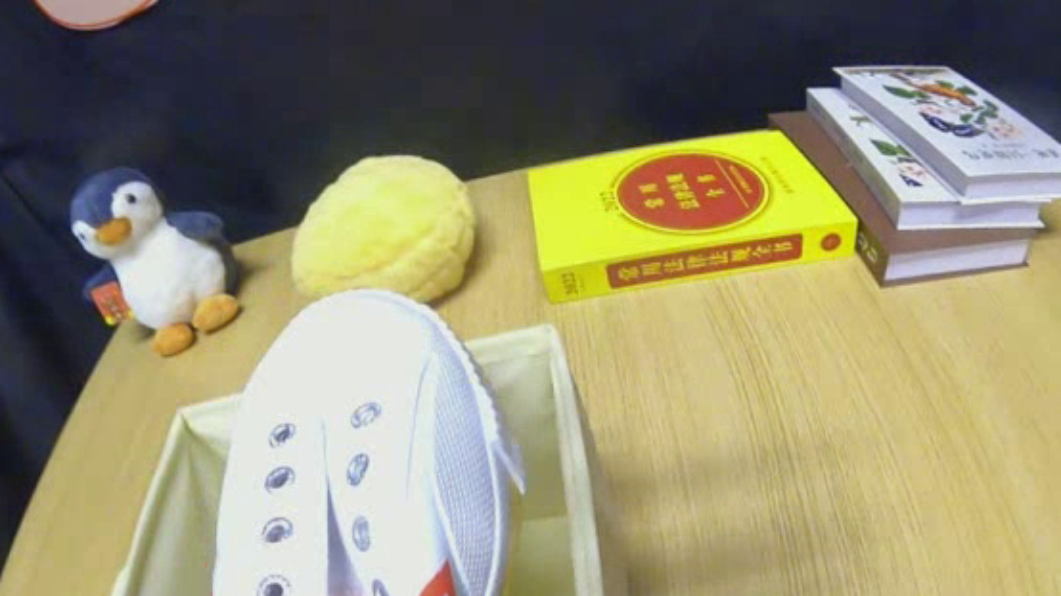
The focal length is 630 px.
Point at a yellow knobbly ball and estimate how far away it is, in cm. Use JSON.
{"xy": [385, 227], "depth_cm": 47.6}
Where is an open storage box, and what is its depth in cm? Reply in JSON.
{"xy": [586, 522], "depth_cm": 18.3}
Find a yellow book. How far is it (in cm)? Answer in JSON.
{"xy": [686, 213], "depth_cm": 46.5}
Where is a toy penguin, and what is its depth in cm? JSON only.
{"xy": [152, 255], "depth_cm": 57.3}
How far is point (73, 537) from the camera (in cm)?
47.0
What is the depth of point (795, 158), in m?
0.477
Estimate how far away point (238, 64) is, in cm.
63.7
